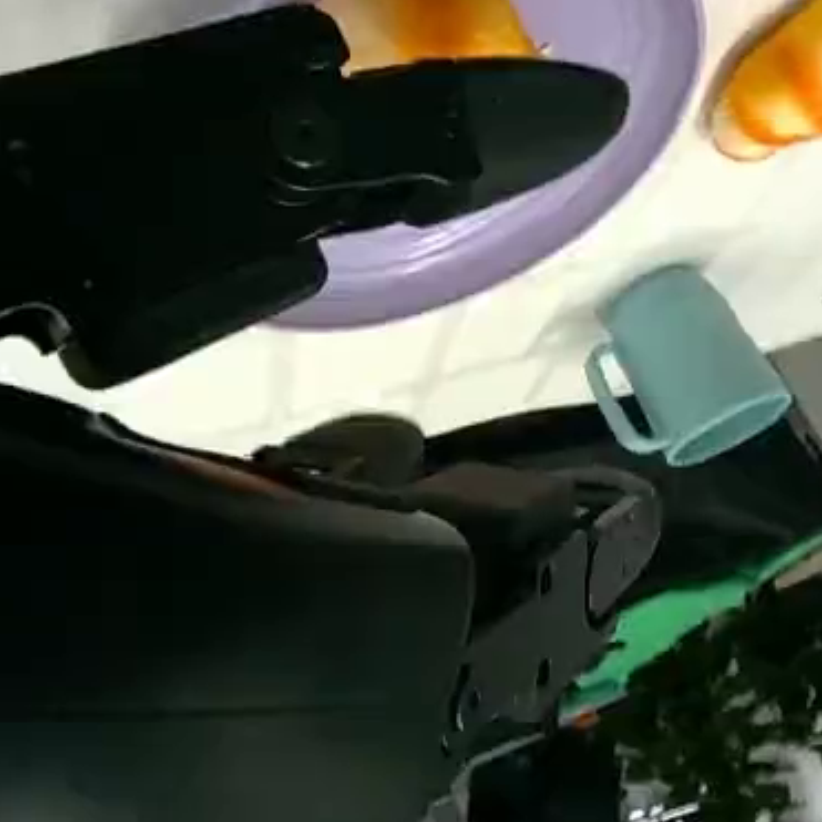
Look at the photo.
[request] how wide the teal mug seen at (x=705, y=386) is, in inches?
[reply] Something like 3.6 inches.
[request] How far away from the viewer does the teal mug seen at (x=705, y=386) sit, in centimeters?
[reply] It's 46.0 centimeters away.
